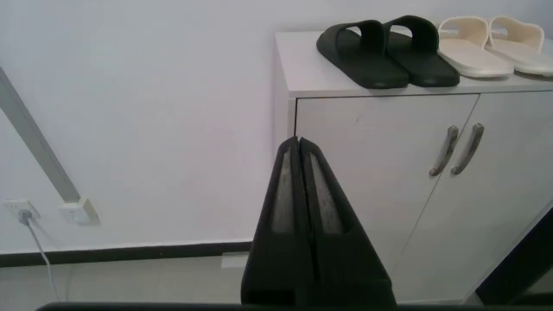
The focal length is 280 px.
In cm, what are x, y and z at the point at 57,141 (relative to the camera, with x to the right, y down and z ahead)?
(-50.3, -4.3, 65.2)

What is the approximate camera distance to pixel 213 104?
2.054ft

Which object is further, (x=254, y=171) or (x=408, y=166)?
(x=254, y=171)

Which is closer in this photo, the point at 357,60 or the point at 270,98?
the point at 357,60

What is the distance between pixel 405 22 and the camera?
15.44 inches

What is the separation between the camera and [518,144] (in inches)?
16.06

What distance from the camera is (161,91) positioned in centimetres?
60.1

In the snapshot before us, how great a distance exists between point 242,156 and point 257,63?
23.8cm

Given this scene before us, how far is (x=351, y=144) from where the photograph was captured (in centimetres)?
37.5

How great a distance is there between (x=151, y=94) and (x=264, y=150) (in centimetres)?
28.7

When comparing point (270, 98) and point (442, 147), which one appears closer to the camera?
point (442, 147)

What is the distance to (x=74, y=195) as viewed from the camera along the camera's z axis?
2.446 feet

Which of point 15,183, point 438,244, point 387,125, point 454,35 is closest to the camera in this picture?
point 387,125

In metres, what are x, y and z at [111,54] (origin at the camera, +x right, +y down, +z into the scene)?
(-0.319, -0.207, 0.551)

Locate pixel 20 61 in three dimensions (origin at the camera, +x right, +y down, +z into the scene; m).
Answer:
(-0.495, -0.192, 0.548)

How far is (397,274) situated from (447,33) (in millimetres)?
496

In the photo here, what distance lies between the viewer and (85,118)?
2.044 feet

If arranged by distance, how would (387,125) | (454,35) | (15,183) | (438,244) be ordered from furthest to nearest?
(15,183) > (438,244) > (454,35) > (387,125)

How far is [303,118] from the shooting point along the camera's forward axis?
33.9 cm

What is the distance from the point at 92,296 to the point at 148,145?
0.52 metres

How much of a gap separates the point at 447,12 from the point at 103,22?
668 millimetres

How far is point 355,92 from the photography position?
1.067 feet

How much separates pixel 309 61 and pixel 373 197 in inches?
9.20
